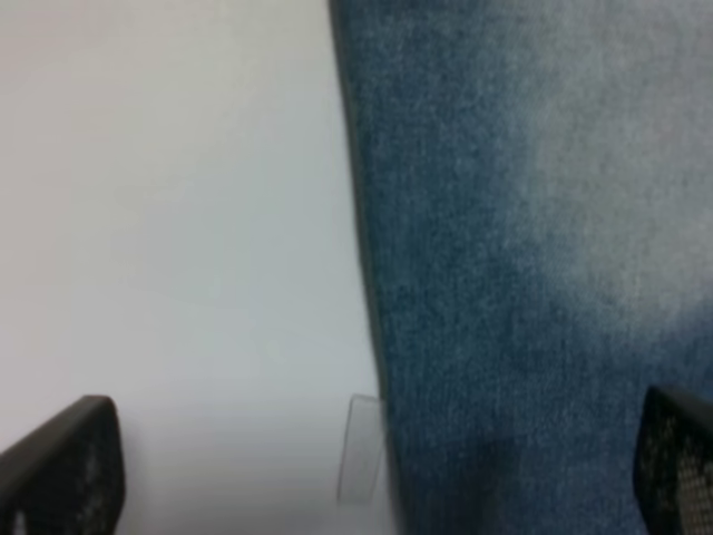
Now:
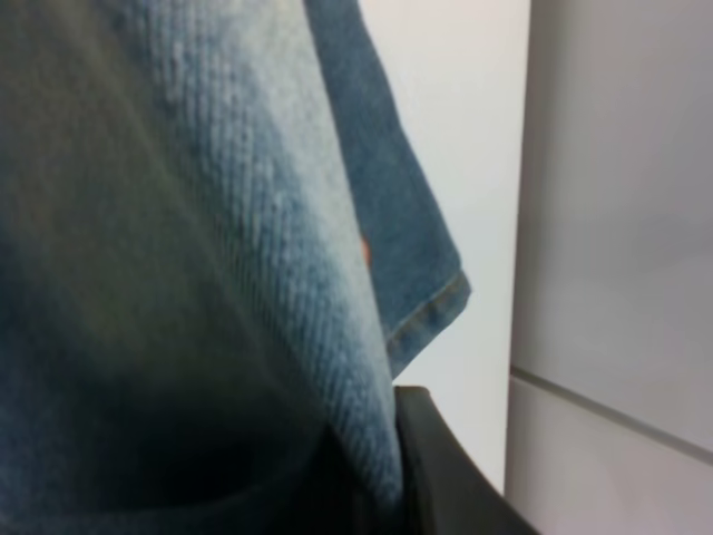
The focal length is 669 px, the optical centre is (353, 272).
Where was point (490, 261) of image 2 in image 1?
out of view
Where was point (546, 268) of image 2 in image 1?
out of view
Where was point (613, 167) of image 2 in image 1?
out of view
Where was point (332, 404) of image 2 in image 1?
moved
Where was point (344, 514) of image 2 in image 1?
on the gripper
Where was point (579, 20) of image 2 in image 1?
out of view
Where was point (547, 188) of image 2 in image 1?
out of view
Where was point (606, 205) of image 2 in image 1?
out of view
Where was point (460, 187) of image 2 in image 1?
out of view
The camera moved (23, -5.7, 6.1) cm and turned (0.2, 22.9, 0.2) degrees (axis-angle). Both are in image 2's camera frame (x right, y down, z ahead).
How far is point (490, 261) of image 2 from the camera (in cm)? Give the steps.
In image 1: out of view, so can't triangulate
Depth by eye ≈ 30.1 cm
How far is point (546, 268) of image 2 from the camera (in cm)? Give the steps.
In image 1: out of view, so can't triangulate
Depth by eye ≈ 32.6 cm
